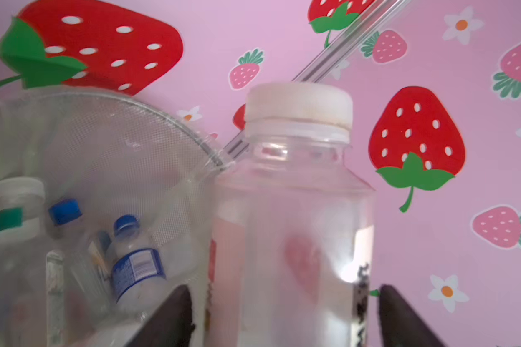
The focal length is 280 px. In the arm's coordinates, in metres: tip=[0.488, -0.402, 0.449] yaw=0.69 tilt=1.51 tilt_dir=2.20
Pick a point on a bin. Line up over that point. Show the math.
Bin: at (115, 145)
Going straight down, the gripper lands at: (283, 303)
Error right in the image ~ -0.081 m
Error up in the image ~ 0.234 m
Image right, in the arm's axes = (cos(yaw), sin(yaw)) = (cos(0.69), sin(0.69)) = (0.771, 0.637)
Image up, in the arm's axes = (-sin(yaw), cos(yaw)) = (-0.637, 0.771)
Move = error right * image right + error up * image up = -0.081 * (0.771, 0.637) + 0.234 * (-0.637, 0.771) = (-0.212, 0.129) m
New position = tip + move = (0.488, -0.402) + (-0.212, 0.129) = (0.276, -0.273) m
Distance to move = sqrt((-0.212)**2 + 0.129**2) = 0.248 m
Lined up already (within 0.02 m)? 0.248 >= 0.02, so no
